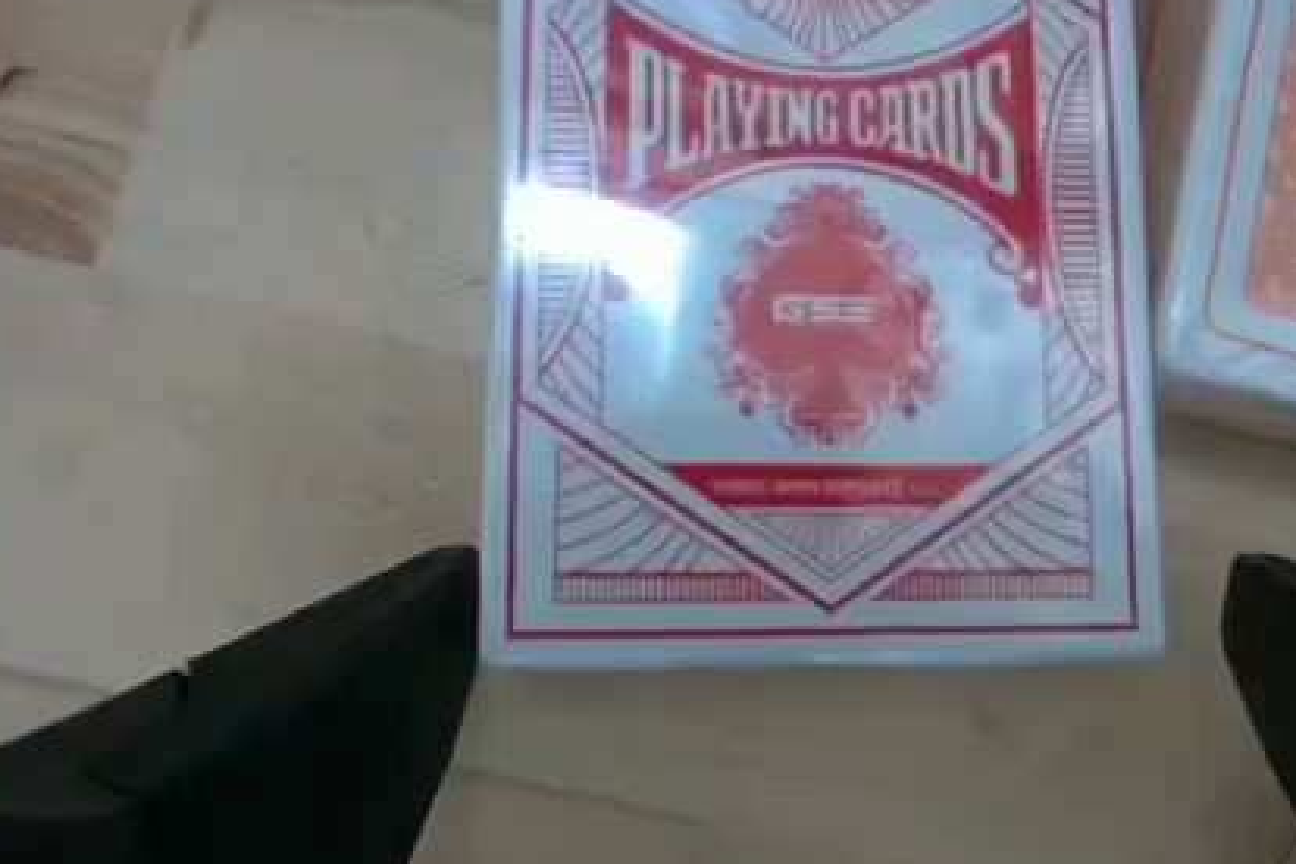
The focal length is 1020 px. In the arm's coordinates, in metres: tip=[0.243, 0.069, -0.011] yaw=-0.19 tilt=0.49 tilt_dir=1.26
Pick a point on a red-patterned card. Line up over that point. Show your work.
Red-patterned card: pixel (821, 474)
Where the gripper would land: (869, 592)
Offset right in the image ≈ -0.006 m
Offset up in the image ≈ 0.012 m
Image right, in the arm's axes = (cos(yaw), sin(yaw)) = (cos(-0.19), sin(-0.19)) = (0.982, -0.189)
Image up, in the arm's axes = (-sin(yaw), cos(yaw)) = (0.189, 0.982)
Move = offset right × image right + offset up × image up = -0.006 × (0.982, -0.189) + 0.012 × (0.189, 0.982) = (-0.004, 0.013) m
Target = tip + move = (0.243, 0.069) + (-0.004, 0.013) = (0.239, 0.082) m
Distance to move = √((-0.004)² + 0.013²) = 0.014 m
Lined up before the move (within 0.02 m)? 0.014 < 0.02, so yes
